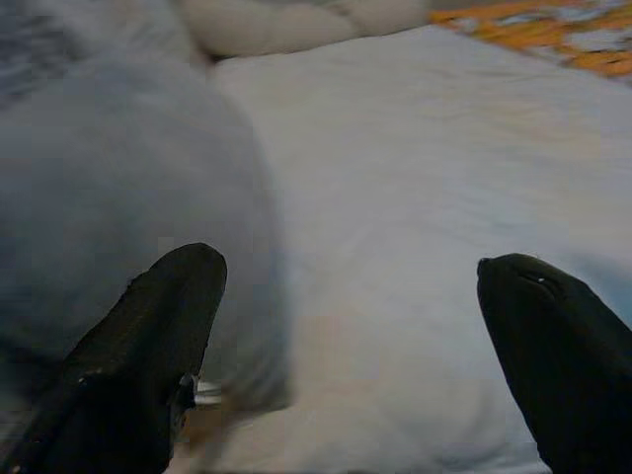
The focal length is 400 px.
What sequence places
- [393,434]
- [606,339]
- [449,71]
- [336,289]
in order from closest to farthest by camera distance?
[606,339] < [393,434] < [336,289] < [449,71]

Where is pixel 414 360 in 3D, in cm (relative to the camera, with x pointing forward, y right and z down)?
(34.4, 8.1, 10.2)

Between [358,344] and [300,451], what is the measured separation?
0.319 feet

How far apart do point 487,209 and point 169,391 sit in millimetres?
462

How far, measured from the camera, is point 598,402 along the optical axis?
0.063m

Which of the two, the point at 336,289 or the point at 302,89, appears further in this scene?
the point at 302,89

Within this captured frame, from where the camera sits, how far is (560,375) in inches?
2.80

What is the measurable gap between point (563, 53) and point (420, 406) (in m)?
0.875

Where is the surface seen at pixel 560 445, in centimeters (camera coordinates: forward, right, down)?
(7.1, 4.2, 3.6)

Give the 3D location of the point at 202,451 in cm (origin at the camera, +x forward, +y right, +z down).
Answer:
(30.6, -8.8, 15.9)

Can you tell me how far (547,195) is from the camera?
1.570 ft

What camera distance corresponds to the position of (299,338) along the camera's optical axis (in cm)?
36.4

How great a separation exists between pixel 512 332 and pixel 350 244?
363 millimetres

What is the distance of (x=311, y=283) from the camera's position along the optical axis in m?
0.409

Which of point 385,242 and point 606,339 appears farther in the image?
point 385,242

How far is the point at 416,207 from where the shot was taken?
490 millimetres

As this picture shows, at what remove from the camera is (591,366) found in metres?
0.064

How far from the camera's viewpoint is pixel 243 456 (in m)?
0.305

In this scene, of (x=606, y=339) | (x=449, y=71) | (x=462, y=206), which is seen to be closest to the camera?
(x=606, y=339)

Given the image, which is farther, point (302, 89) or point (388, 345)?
point (302, 89)

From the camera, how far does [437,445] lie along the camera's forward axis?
0.337 metres

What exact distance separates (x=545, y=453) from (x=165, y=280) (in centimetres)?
7.8

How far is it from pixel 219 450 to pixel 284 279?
169 mm
